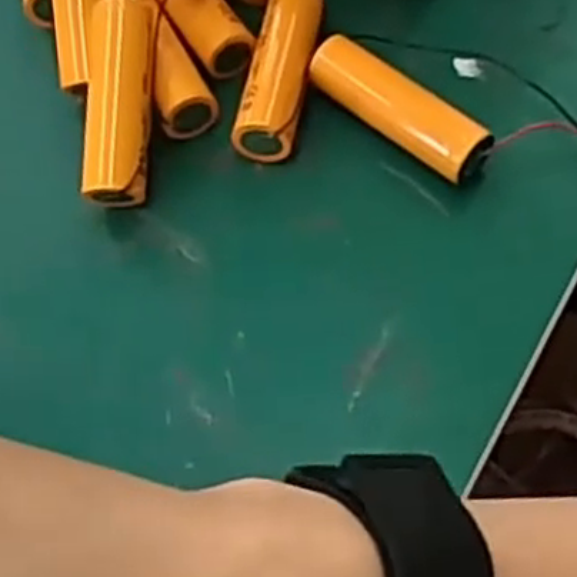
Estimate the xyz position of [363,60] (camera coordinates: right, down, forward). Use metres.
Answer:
(0.028, -0.084, 0.381)

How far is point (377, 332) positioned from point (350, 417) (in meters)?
0.03

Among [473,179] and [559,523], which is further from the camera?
[473,179]

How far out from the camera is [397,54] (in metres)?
0.40

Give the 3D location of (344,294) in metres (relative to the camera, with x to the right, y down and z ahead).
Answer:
(0.019, 0.002, 0.354)

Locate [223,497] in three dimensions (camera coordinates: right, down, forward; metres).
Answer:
(-0.012, 0.039, 0.197)

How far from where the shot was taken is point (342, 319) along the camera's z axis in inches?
13.72

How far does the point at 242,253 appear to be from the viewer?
0.36 metres

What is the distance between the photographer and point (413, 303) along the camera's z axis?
0.35 m

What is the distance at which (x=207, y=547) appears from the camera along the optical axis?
0.18m

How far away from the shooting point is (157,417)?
33.2 centimetres

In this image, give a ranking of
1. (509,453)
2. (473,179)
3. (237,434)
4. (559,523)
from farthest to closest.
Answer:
1. (509,453)
2. (473,179)
3. (237,434)
4. (559,523)

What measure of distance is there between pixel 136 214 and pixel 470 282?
0.12m

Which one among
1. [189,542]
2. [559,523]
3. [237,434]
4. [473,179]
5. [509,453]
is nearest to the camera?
[189,542]

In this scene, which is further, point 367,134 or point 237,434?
point 367,134

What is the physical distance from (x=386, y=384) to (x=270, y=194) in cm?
8.5

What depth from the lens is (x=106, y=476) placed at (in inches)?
7.27

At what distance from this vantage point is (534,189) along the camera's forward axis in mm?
374

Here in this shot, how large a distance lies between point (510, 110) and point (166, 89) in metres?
0.13

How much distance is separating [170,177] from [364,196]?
0.233 feet

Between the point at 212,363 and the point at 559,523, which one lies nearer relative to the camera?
the point at 559,523

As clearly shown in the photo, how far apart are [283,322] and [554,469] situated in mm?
607

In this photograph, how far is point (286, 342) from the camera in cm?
34.6
